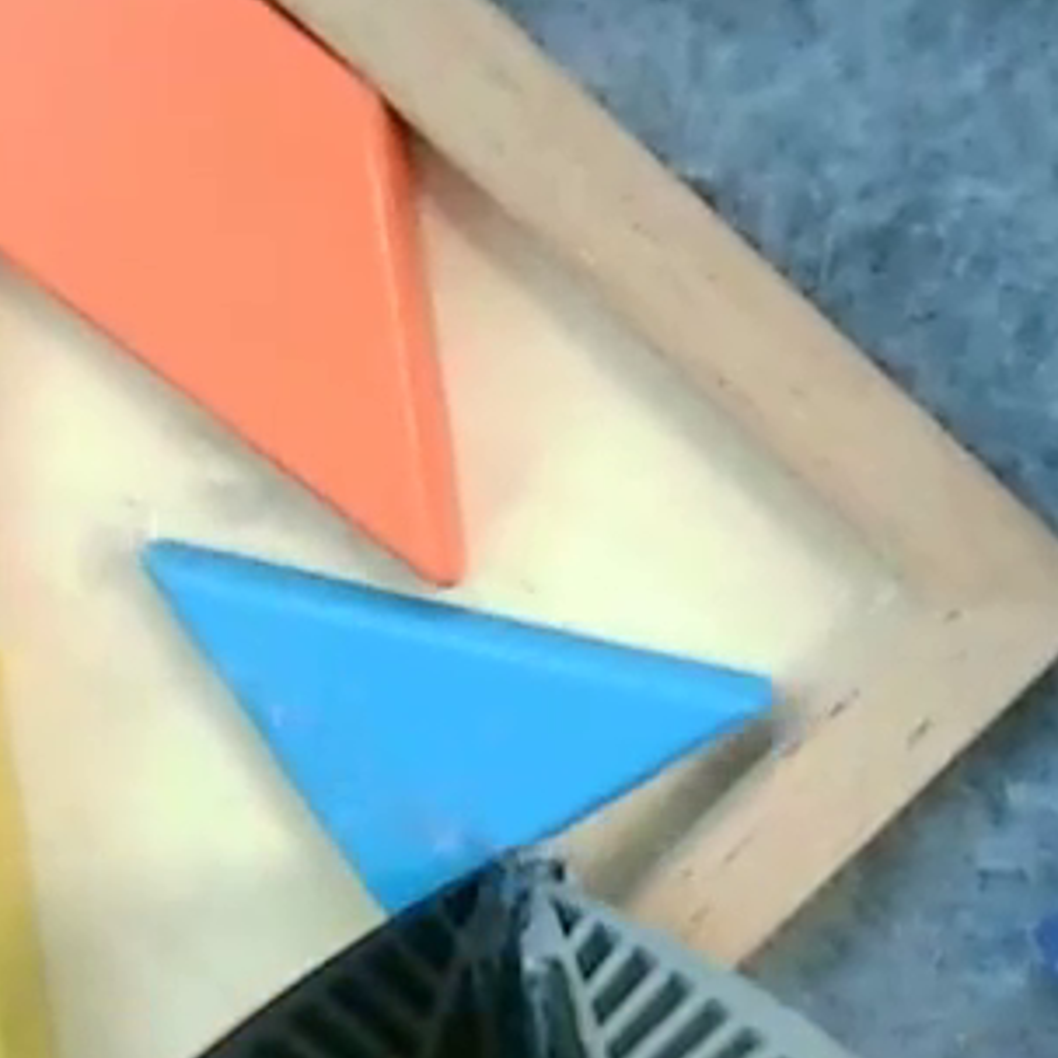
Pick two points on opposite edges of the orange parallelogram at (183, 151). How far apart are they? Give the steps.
Real size ≈ 2.4 cm
Opposite edges: (68, 306), (284, 18)
Apparent size = √((284 − 68)² + (306 − 18)²) = 360 px
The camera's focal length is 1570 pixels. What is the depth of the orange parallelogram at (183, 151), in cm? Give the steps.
Distance = focal length × real size / apparent size = 1570 × 2.4 / 360 = 10.5 cm
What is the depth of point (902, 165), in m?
0.11
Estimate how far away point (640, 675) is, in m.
0.11
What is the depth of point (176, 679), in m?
0.12
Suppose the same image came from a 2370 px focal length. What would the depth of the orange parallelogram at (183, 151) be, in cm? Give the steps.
Distance = focal length × real size / apparent size = 2370 × 2.4 / 360 = 15.8 cm
